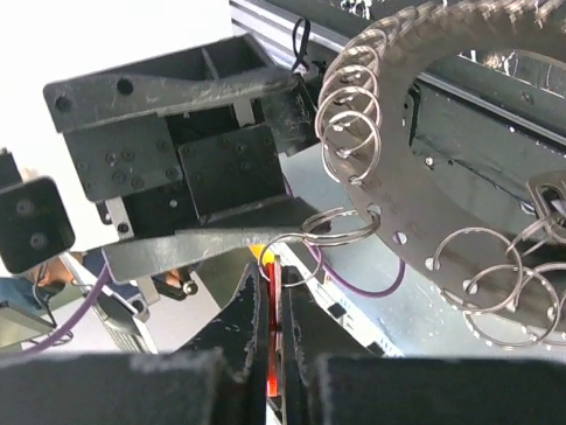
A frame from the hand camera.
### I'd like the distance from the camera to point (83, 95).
approximately 19.9 cm

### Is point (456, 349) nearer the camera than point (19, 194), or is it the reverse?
point (19, 194)

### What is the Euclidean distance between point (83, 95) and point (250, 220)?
approximately 9.2 cm

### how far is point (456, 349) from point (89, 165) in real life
approximately 55.7 cm

